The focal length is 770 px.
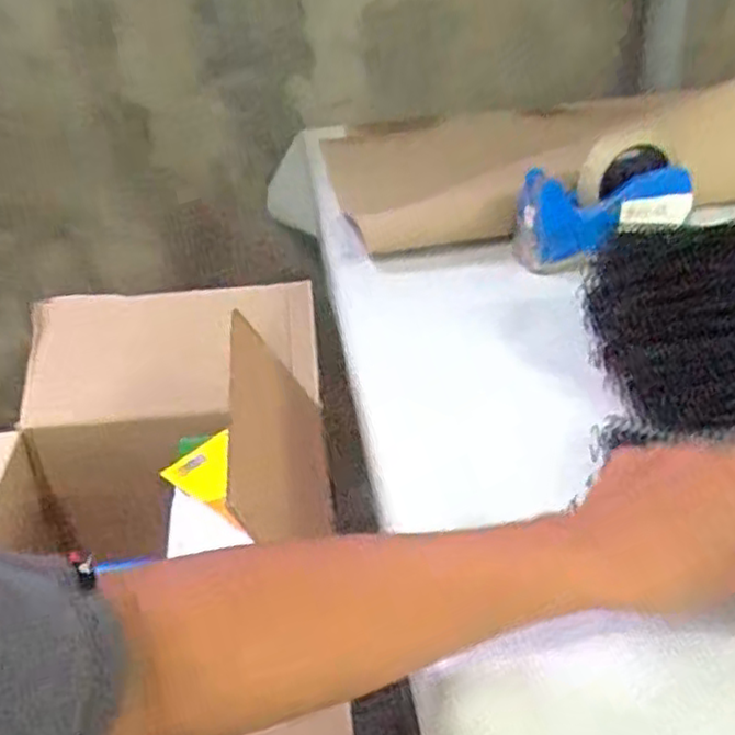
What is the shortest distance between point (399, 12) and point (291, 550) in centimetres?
115.1

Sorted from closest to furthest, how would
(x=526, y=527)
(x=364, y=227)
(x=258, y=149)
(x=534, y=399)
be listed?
1. (x=526, y=527)
2. (x=534, y=399)
3. (x=364, y=227)
4. (x=258, y=149)

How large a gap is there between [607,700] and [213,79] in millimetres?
1101

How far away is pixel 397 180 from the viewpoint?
1151 mm

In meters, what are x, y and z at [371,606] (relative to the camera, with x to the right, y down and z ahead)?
(0.002, 0.101, 0.324)

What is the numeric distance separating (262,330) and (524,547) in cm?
49.0

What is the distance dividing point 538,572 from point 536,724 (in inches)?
2.89

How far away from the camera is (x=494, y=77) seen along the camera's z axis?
1.274 m

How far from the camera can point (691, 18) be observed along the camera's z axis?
3.860 ft

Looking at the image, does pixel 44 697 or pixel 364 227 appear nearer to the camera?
pixel 44 697

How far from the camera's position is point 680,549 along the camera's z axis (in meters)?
0.323

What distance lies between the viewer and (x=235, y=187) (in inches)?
51.28

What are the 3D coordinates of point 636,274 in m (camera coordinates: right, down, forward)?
(0.204, -0.070, 0.582)

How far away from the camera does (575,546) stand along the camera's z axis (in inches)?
12.98

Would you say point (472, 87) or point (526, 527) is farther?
point (472, 87)

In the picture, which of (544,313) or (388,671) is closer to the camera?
(388,671)

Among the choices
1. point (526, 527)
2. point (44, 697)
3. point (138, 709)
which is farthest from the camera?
point (526, 527)

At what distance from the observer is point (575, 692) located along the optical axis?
1.155ft

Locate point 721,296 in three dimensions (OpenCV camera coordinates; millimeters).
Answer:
(254, -51, 551)

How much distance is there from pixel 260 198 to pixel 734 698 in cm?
112.2

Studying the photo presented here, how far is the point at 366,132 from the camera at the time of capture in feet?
3.718

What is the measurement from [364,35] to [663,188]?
0.717 metres

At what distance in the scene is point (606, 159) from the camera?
0.697 meters
